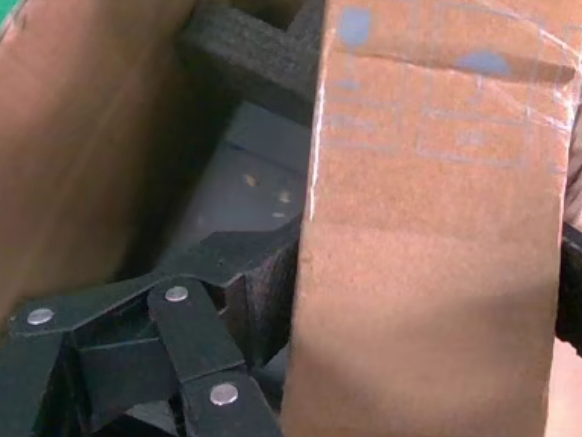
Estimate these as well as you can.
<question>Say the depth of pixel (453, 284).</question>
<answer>125 millimetres</answer>
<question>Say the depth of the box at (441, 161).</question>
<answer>124 millimetres</answer>
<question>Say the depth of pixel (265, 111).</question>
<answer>585 millimetres</answer>
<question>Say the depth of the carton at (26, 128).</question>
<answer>396 millimetres</answer>
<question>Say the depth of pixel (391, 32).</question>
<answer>123 millimetres</answer>
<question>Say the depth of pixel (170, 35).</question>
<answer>506 millimetres</answer>
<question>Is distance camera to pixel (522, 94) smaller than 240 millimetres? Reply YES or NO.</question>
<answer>YES</answer>
